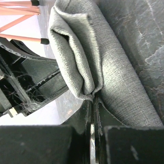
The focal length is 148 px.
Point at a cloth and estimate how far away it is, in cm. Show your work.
Pixel: (87, 68)
Edges: (67, 85), (125, 54)
Size in the image = √((125 - 67)² + (85 - 54)²) = 66 px
Actual size ≈ 5.4 cm
Depth = focal length × actual size / size in the image = 148 × 5.4 / 66 = 12.1 cm
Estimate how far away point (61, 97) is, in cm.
46.9
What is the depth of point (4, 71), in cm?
16.6
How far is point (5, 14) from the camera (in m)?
0.424
